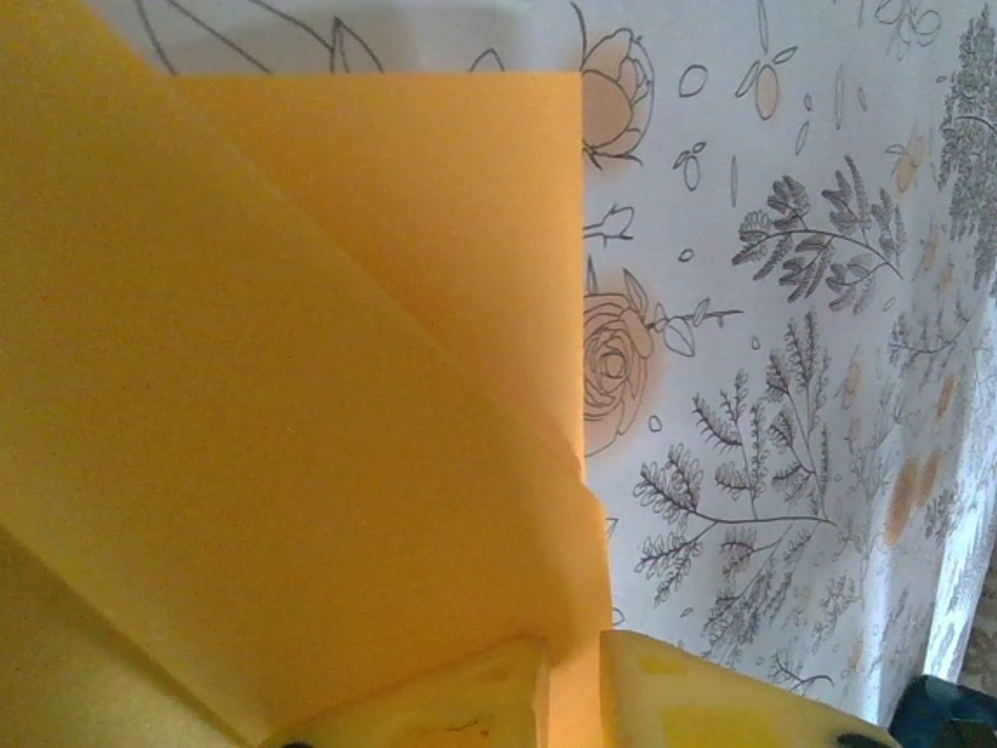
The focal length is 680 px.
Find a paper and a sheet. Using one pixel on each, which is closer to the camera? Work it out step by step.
Paper: at (253, 461), depth ≈ 6.4 cm
Sheet: at (832, 200), depth ≈ 15.9 cm
Compare the depths: 6.4 < 15.9
Answer: paper
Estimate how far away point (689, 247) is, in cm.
11.8
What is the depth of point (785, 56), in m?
0.128
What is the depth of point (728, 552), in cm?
15.9
